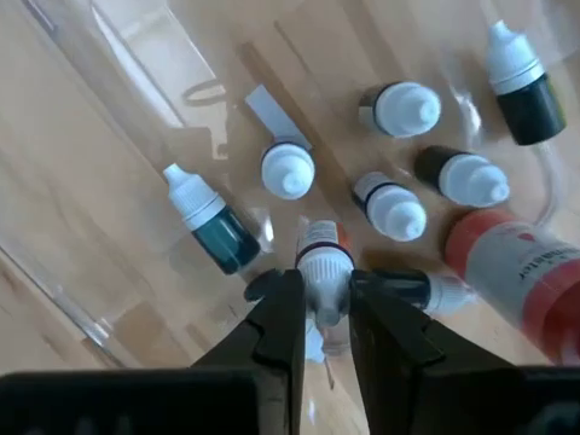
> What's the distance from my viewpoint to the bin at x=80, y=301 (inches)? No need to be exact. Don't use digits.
Seven inches.
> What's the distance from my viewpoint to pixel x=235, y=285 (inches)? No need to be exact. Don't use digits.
Seven inches.
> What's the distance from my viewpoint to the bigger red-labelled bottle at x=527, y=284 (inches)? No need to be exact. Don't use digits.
Five inches.
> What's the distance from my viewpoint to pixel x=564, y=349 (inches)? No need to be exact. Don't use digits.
Four inches.
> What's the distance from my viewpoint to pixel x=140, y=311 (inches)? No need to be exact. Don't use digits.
Seven inches.
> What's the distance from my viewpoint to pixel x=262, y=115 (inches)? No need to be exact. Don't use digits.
Six inches.
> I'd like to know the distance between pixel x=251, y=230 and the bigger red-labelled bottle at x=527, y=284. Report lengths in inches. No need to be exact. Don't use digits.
Four inches.
